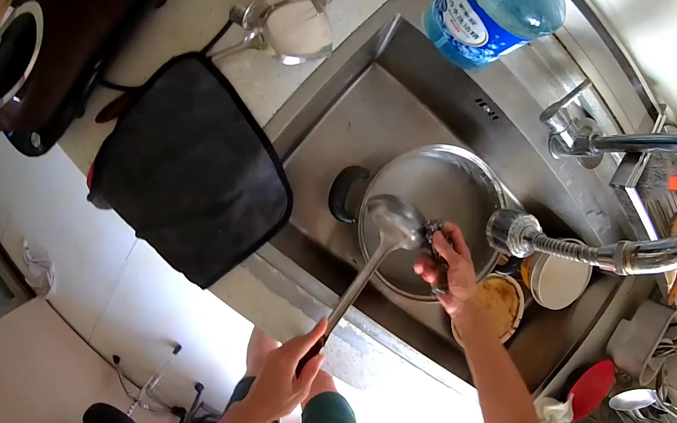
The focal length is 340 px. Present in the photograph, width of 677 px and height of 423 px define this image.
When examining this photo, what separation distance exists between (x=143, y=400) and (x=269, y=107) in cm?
130.7

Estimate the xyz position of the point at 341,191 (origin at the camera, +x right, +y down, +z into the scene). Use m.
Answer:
(0.004, -0.029, 0.485)

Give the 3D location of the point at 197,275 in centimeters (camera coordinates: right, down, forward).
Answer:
(-19.2, 8.3, 41.6)

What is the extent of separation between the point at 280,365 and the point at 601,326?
0.605 meters

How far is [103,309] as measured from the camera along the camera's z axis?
3.971 ft

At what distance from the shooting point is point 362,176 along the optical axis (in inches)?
19.18

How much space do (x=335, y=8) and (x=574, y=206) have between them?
50.0 centimetres

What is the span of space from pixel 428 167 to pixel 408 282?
23.0 cm

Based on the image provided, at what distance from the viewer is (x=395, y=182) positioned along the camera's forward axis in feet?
2.009

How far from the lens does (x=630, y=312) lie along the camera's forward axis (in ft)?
1.578

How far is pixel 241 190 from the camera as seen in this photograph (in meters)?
0.413

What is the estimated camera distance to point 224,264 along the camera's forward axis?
41.8 cm

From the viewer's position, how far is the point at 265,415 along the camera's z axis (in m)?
0.337

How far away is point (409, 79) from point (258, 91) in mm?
282

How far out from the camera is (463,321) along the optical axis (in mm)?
428

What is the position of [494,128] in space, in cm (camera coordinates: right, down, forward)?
(25.7, -14.3, 50.3)

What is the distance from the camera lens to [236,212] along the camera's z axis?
413mm

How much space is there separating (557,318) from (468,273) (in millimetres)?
483
